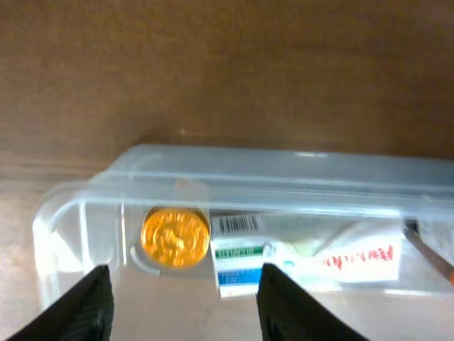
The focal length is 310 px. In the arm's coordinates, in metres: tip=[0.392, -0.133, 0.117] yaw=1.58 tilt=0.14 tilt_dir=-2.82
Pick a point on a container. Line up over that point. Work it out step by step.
Container: pixel (226, 181)
Going straight down, the gripper lands at: (195, 162)
Offset right in the picture: about 0.023 m
Offset up in the picture: about -0.014 m
Picture right, in the arm's axes = (cos(yaw), sin(yaw)) = (cos(1.58), sin(1.58)) = (-0.009, 1.000)
Picture up, in the arm's axes = (-sin(yaw), cos(yaw)) = (-1.000, -0.009)
Move = offset right * picture right + offset up * picture up = 0.023 * (-0.009, 1.000) + (-0.014) * (-1.000, -0.009) = (0.014, 0.023) m
Target = tip + move = (0.392, -0.133) + (0.014, 0.023) = (0.406, -0.110) m
Length of the move = sqrt(0.014^2 + 0.023^2) = 0.027 m
Already lined up (within 0.02 m)? 0.027 >= 0.02, so no
